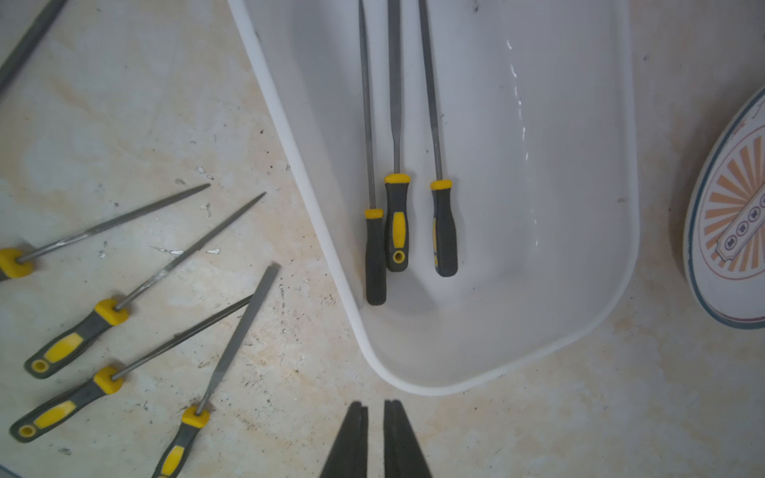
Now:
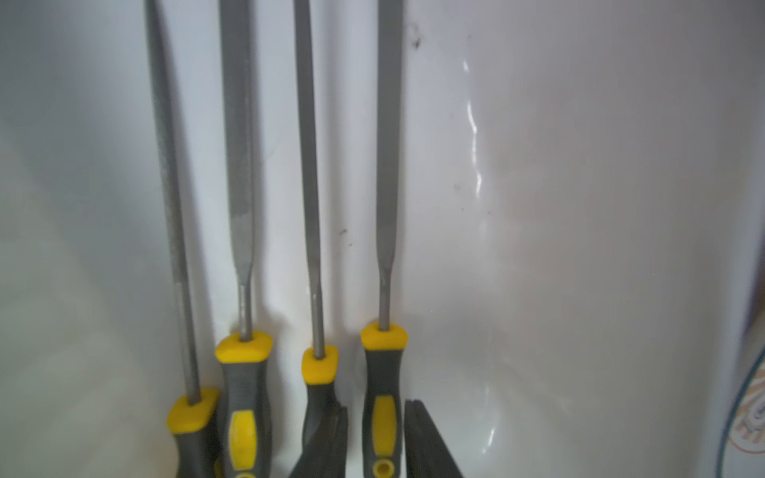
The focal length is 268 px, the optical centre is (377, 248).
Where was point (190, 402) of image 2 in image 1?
[372, 207]
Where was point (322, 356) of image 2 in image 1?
[439, 175]
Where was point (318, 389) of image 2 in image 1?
[440, 190]
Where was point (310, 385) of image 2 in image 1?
[435, 189]
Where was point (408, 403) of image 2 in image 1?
on the gripper
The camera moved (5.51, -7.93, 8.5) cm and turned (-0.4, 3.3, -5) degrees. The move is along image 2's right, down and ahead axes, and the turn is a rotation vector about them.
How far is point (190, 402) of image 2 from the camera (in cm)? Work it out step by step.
In image 1: (372, 207)
Lens distortion: small, but non-square pixels can throw off triangulation
Depth by eye ≈ 9.4 cm
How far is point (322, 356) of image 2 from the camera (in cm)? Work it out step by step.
In image 1: (439, 175)
Lens distortion: small
Corrected for the turn = (439, 175) rotated by (0.4, -3.3, 5) degrees = (429, 179)
Disparity in y = 179 − 356 = -177 px
Pixels from centre = 179 − 248 = -69 px
Depth = (focal length × move down − pixels from centre × move ahead) / disparity = (268 × (-7.93) − (-69) × 8.5) / (-177) = (-2125.24 − (-586.5)) / (-177) = -1538.74 / (-177) = 8.7 cm
